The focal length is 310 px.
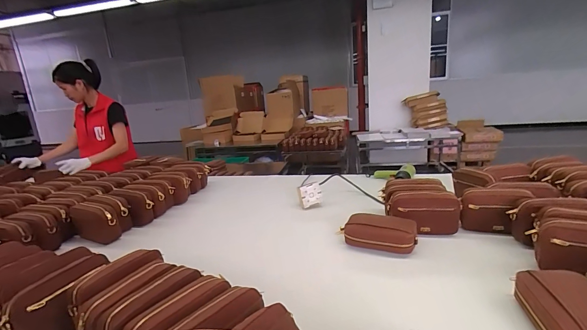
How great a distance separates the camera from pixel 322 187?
120.7cm

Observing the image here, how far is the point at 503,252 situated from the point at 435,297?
0.28 metres

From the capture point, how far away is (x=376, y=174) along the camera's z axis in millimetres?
1479

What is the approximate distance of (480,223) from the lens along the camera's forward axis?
906 millimetres

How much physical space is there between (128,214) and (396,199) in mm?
901

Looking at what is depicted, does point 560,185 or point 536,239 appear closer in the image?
point 536,239

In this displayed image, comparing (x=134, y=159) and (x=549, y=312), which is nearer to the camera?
(x=549, y=312)

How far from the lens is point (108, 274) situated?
635 millimetres

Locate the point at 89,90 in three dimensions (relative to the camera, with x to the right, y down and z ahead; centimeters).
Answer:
(-113.1, -41.2, 169.4)

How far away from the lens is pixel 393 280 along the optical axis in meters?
0.72

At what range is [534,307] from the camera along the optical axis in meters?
0.54

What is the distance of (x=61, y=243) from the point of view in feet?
3.28

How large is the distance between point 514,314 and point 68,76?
2.04m

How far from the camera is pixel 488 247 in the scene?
81.6 centimetres

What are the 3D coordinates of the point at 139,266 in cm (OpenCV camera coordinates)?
(-32.9, 21.8, 65.3)

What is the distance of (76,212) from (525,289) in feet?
4.06

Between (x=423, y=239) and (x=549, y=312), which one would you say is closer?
(x=549, y=312)

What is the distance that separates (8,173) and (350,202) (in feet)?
6.13

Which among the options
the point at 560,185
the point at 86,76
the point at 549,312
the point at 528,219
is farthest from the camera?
the point at 86,76

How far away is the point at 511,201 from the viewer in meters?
0.85

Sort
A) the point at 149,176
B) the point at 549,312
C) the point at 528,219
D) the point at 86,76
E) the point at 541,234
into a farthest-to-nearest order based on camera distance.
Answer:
the point at 86,76 → the point at 149,176 → the point at 528,219 → the point at 541,234 → the point at 549,312

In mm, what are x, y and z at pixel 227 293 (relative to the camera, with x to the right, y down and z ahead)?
(-118, 231, 550)

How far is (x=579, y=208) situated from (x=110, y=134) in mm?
2069
